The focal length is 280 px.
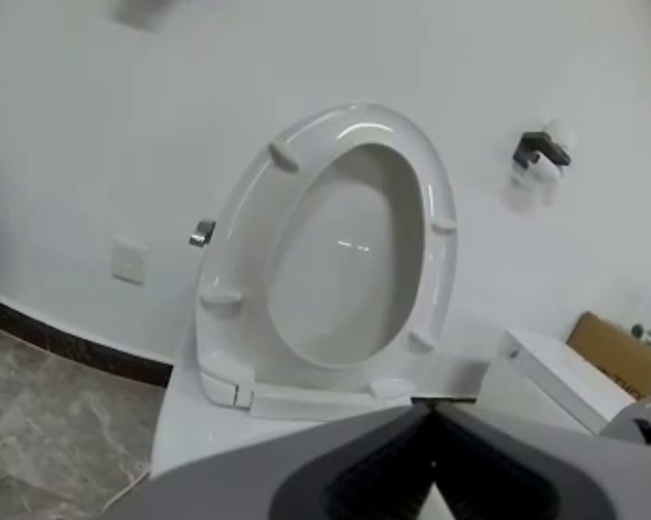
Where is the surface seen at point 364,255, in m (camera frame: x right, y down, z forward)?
(0.058, -0.007, 0.439)

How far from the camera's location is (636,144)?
736 millimetres

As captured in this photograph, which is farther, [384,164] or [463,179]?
[463,179]

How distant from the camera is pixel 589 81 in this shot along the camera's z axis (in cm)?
64.6

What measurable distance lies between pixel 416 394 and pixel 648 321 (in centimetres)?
197.2

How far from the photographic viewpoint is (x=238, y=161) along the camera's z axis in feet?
2.19

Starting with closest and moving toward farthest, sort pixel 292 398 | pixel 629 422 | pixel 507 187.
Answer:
pixel 629 422 → pixel 292 398 → pixel 507 187

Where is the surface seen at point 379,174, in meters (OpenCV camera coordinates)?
(0.076, -0.131, 0.418)

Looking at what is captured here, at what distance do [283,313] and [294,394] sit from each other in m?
0.11

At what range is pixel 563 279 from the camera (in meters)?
0.90

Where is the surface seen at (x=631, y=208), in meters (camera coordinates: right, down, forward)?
(1.432, -0.282, 0.836)

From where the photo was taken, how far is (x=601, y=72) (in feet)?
2.08

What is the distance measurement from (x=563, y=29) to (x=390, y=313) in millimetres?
1123

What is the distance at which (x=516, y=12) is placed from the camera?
0.57 meters

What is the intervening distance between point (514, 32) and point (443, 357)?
3.679ft

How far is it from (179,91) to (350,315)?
2.028ft

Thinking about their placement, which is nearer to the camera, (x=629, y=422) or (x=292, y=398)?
(x=629, y=422)

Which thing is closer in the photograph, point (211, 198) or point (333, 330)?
point (333, 330)

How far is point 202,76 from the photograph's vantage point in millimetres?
598

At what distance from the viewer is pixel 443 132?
68.9 cm

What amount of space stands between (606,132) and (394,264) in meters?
1.15

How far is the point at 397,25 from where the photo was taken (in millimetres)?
590

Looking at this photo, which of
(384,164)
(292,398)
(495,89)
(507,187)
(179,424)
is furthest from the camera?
(507,187)
